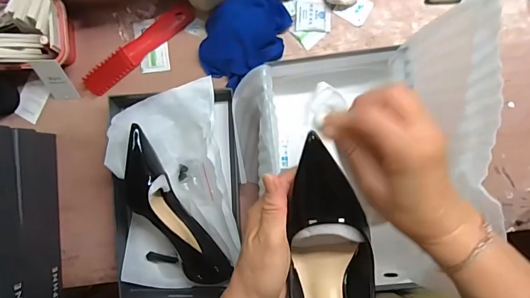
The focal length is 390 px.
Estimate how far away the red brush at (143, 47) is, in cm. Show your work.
Opposite edges: (87, 90), (190, 7)
Real span across the view: about 20.0 cm
Span in pixels = sqrt((190 - 87)^2 + (90 - 7)^2) = 132 px
Depth = focal length * real span / span in pixels = 390 * 20.0 / 132 = 59.1 cm
